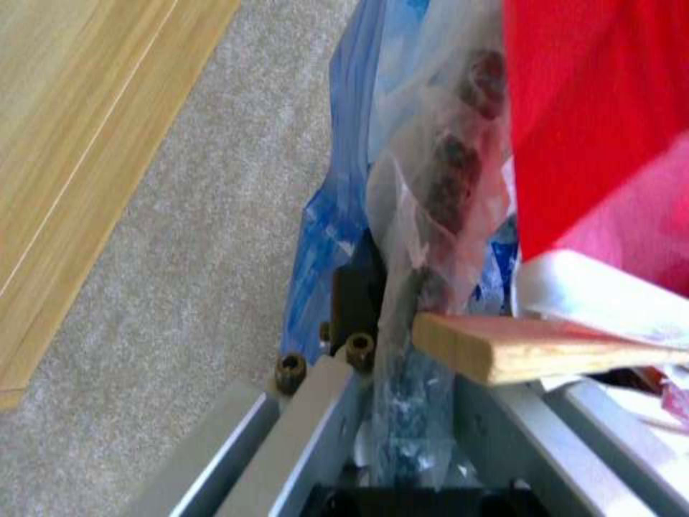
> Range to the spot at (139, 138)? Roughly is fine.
I'd say 40 centimeters.
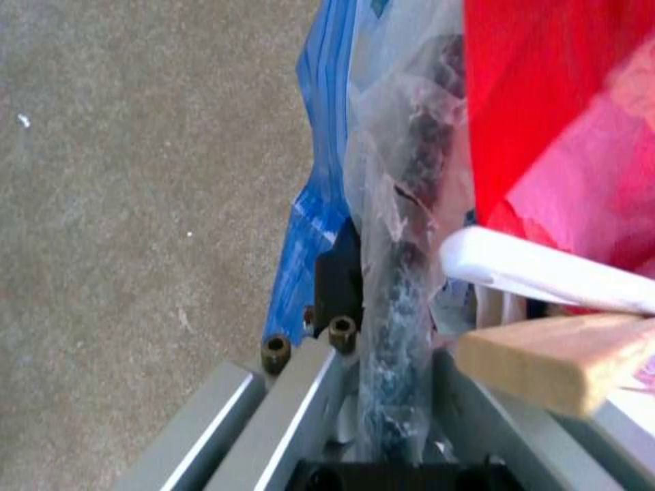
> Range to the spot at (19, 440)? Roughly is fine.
I'd say 37 centimeters.
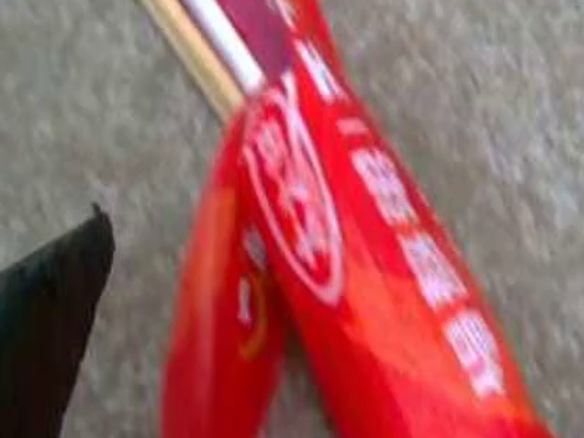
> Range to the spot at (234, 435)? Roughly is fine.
I'd say 15 centimeters.
